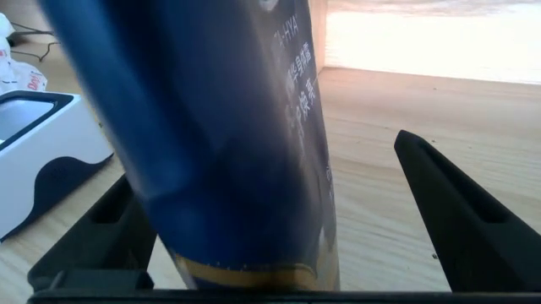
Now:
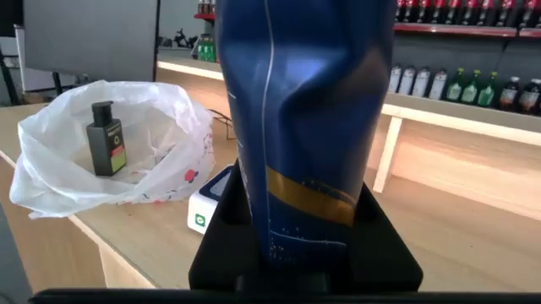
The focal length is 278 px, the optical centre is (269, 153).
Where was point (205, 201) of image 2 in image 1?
out of view
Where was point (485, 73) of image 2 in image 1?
out of view
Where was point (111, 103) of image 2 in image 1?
out of view
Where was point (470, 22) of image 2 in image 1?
out of view
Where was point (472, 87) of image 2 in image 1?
out of view
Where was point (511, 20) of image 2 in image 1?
out of view
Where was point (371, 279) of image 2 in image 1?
on the gripper
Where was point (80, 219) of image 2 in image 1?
out of view
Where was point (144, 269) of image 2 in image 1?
out of view
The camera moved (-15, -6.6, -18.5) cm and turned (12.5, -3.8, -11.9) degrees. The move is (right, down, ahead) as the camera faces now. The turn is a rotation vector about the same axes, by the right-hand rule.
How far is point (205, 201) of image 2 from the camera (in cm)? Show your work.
Match in image 1: out of view, so can't triangulate
Estimated depth ≈ 38.7 cm
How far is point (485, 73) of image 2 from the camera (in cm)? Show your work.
Match in image 1: out of view, so can't triangulate
Estimated depth ≈ 160.3 cm
